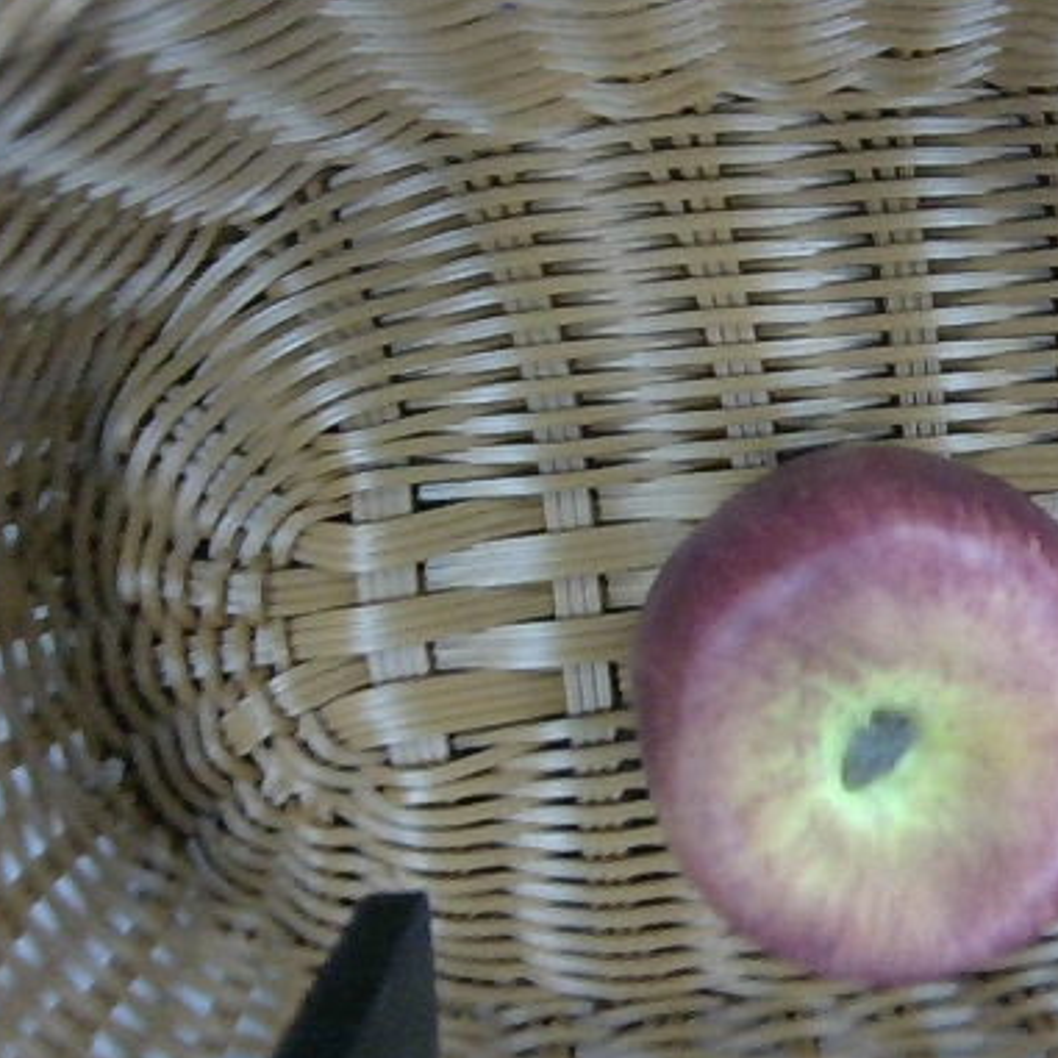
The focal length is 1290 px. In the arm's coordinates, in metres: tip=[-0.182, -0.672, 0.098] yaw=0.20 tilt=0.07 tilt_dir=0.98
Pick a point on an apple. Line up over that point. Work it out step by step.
Apple: at (892, 706)
Where the gripper would land: (808, 879)
Offset right in the picture ≈ 0.012 m
Offset up in the picture ≈ 0.022 m
Picture right, in the arm's axes = (cos(yaw), sin(yaw)) = (cos(0.20), sin(0.20)) = (0.980, 0.199)
Picture up, in the arm's axes = (-sin(yaw), cos(yaw)) = (-0.199, 0.980)
Move = offset right × picture right + offset up × picture up = 0.012 × (0.980, 0.199) + 0.022 × (-0.199, 0.980) = (0.007, 0.024) m
New position = tip + move = (-0.182, -0.672) + (0.007, 0.024) = (-0.175, -0.648) m
Distance to move = √(0.007² + 0.024²) = 0.025 m
Lined up before moving (within 0.02 m)? 0.025 ≥ 0.02, so no
